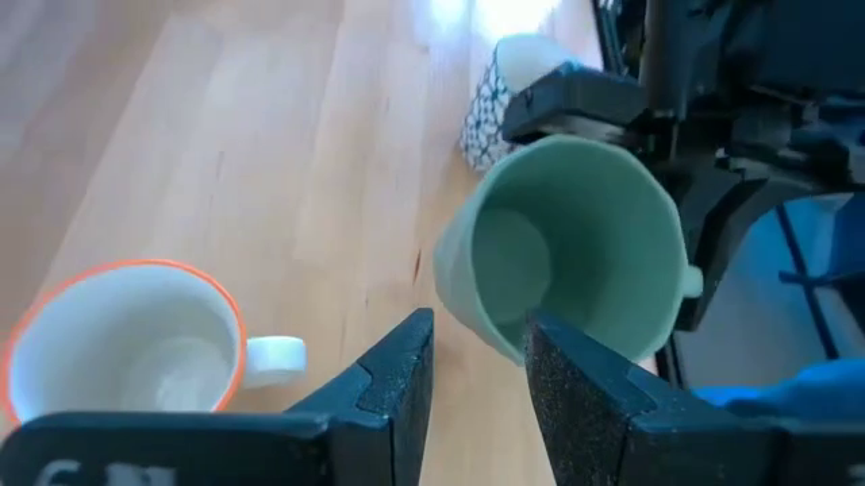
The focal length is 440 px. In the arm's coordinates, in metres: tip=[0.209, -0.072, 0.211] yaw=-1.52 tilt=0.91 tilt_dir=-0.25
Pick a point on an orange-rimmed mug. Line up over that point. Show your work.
Orange-rimmed mug: pixel (130, 343)
Spot straight below the gripper: (337, 427)
Offset right in the image ≈ -0.124 m
Offset up in the image ≈ 0.035 m
Image right, in the arm's axes = (cos(yaw), sin(yaw)) = (cos(-1.52), sin(-1.52)) = (0.051, -0.999)
Image up, in the arm's axes = (-sin(yaw), cos(yaw)) = (0.999, 0.051)
Move = offset right * image right + offset up * image up = -0.124 * (0.051, -0.999) + 0.035 * (0.999, 0.051) = (0.029, 0.126) m
New position = tip + move = (0.209, -0.072) + (0.029, 0.126) = (0.238, 0.054) m
Distance to move = sqrt(0.029^2 + 0.126^2) = 0.129 m
Lined up to begin with (within 0.02 m)? 0.129 >= 0.02, so no
